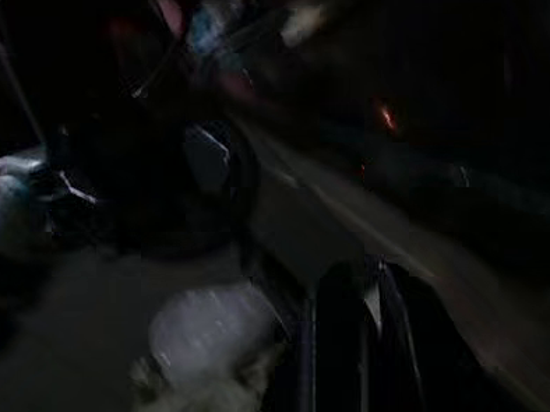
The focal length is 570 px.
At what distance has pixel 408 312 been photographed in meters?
0.084

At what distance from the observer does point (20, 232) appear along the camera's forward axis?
1.043 ft

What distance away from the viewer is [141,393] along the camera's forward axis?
34.42 inches

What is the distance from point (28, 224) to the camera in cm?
31.0

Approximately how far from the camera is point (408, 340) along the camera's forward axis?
0.079m

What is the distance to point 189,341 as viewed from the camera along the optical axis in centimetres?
89.5

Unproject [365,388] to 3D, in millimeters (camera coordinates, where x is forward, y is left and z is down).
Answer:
(73, -12, 24)

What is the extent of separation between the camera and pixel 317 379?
0.241 feet

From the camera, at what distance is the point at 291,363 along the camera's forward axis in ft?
0.262

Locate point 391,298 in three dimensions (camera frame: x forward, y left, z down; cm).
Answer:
(8.9, -1.9, 1.5)

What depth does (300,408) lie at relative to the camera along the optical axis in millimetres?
71
